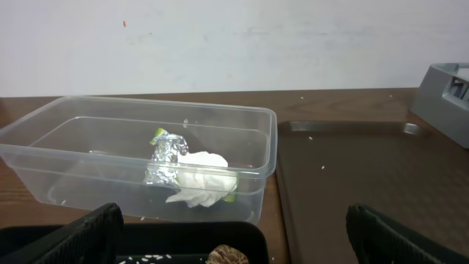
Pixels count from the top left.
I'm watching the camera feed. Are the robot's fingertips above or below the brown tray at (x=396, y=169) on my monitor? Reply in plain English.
The robot's fingertips appear below the brown tray at (x=396, y=169) in the image.
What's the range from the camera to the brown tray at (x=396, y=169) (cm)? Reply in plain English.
The z-distance from the camera to the brown tray is 36.1 cm.
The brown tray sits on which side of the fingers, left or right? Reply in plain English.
The brown tray lies to the gripper's right.
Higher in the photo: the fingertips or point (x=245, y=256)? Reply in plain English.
In the photo, the fingertips appear higher than point (x=245, y=256).
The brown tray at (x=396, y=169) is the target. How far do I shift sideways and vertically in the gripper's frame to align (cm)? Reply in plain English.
The alignment correction needed for the brown tray at (x=396, y=169) in the gripper's own frame is 24.6 cm right and 13.7 cm down.
